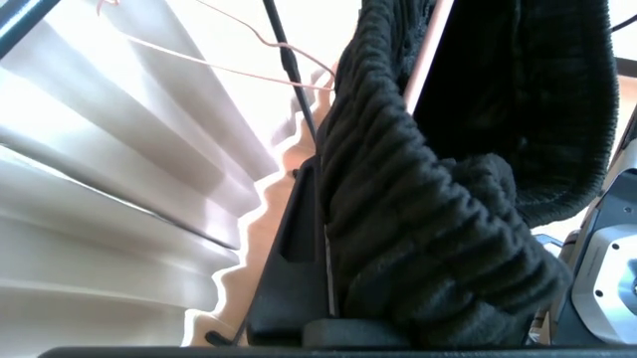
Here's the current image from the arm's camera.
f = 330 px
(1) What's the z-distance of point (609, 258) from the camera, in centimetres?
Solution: The depth is 37.1 cm.
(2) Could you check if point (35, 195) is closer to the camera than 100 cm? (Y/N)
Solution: Y
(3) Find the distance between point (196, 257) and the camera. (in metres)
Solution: Roughly 1.085 m.
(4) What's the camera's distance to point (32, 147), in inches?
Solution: The depth is 21.1 in.
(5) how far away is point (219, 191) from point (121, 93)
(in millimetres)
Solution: They're about 471 mm apart.
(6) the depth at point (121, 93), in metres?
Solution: Looks like 0.635 m.
